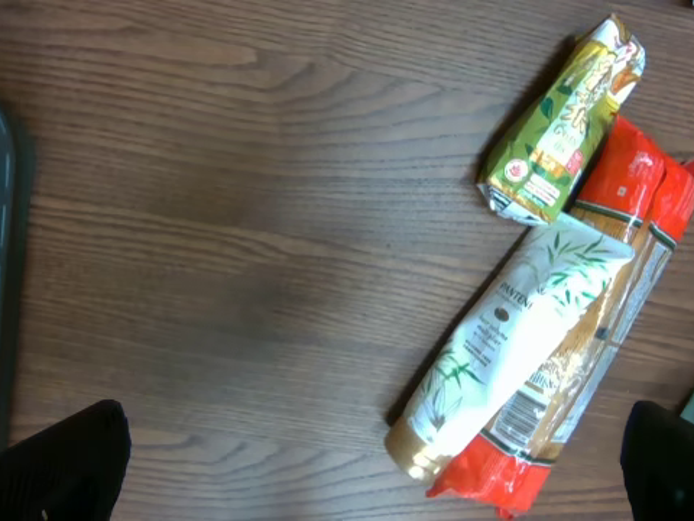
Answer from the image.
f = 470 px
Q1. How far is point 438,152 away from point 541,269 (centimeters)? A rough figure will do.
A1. around 11 centimeters

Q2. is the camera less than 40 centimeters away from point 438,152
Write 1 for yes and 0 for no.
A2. 1

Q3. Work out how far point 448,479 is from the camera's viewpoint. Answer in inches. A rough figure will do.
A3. around 13 inches

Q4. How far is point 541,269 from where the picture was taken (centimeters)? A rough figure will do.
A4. around 31 centimeters

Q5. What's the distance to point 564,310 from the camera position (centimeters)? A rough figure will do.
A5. around 30 centimeters

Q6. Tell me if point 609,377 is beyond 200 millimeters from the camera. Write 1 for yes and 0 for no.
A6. 1

